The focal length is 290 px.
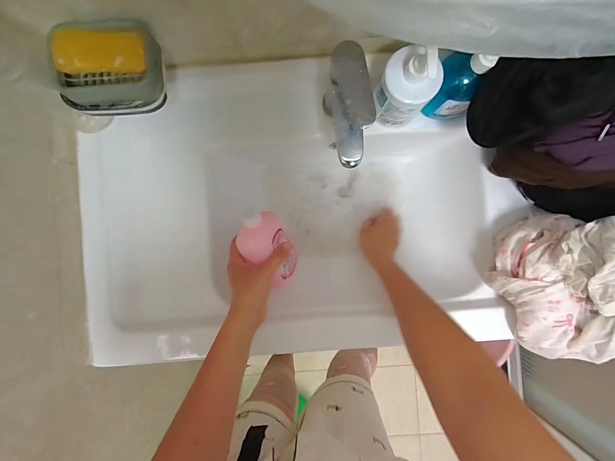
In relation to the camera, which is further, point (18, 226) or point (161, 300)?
point (161, 300)

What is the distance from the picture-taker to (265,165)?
58.2 centimetres

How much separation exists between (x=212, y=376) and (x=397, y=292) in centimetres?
27.3

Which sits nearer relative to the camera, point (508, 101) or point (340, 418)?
point (508, 101)

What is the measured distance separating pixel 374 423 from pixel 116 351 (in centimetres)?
48.8

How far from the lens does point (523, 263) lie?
0.429m

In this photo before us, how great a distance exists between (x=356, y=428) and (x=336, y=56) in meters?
0.585

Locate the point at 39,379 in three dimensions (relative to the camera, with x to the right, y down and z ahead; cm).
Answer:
(-35.9, 20.0, 38.9)

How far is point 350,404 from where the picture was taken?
0.579m

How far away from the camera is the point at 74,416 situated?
442mm

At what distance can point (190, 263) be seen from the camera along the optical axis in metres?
0.603

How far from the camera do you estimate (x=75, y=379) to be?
45.1cm

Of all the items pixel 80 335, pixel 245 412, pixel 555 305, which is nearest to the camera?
pixel 555 305

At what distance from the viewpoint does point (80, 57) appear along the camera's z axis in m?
0.355

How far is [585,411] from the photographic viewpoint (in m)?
1.381

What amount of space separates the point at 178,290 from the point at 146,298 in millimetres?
63

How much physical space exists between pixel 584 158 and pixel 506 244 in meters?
0.147

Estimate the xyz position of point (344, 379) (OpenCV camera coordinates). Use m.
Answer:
(0.085, 0.345, 0.672)

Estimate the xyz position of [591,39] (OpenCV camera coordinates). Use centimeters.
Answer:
(18.0, -12.1, 18.4)

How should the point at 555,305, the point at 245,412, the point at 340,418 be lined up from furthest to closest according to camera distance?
the point at 245,412 > the point at 340,418 > the point at 555,305

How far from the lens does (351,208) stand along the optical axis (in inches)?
24.26

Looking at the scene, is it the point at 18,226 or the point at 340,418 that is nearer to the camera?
the point at 18,226

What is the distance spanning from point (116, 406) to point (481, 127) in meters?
0.762
